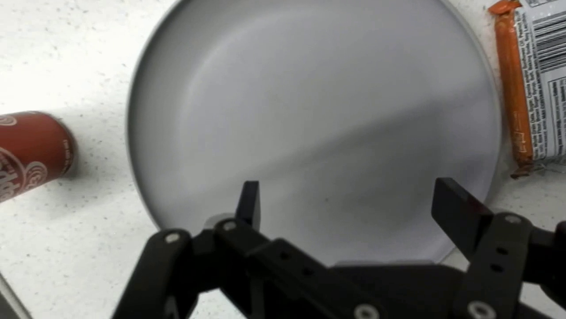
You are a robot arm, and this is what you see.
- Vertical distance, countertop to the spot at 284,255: 16.1 cm
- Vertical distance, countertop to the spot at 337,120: 0.0 cm
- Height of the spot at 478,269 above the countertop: 16.6 cm
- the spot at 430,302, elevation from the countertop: 17.1 cm
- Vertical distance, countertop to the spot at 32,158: 4.3 cm
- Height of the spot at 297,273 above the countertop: 17.0 cm
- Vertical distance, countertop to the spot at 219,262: 14.5 cm
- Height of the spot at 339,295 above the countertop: 17.8 cm
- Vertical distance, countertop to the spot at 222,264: 14.5 cm
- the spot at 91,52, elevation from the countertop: 0.0 cm
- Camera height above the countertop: 24.1 cm
